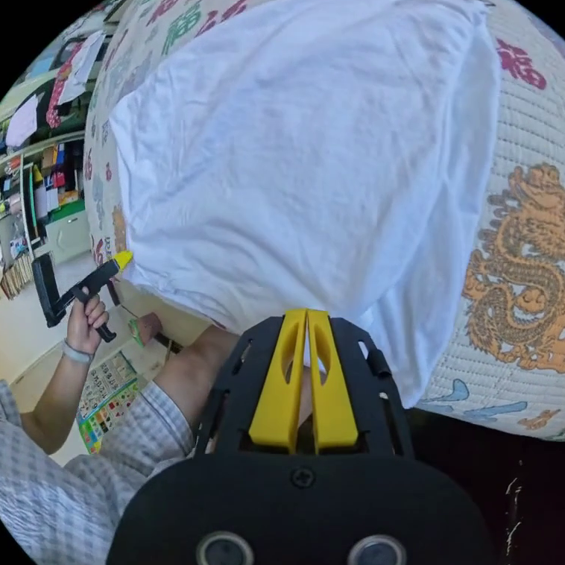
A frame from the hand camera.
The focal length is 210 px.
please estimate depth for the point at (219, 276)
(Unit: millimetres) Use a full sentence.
The distance between the lens and the point at (219, 276) is 244 millimetres.

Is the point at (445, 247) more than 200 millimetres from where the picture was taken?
No.

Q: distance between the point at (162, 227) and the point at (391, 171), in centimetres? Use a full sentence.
distance from the point at (162, 227) to the point at (391, 171) is roughly 29.9 centimetres

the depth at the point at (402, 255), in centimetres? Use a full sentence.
Along the camera's viewing axis, the point at (402, 255) is 13.3 centimetres out.

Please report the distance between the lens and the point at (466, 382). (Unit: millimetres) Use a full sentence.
Relative to the camera, the point at (466, 382) sits at a depth of 124 millimetres.

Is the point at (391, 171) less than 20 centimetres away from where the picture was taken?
Yes.

